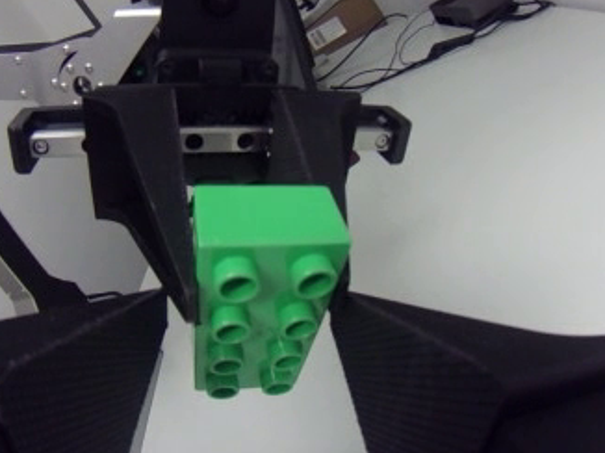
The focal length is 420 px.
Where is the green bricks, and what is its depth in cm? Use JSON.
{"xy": [266, 301], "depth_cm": 9.0}
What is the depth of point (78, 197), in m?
2.08
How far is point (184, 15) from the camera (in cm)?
15.5
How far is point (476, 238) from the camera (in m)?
0.36
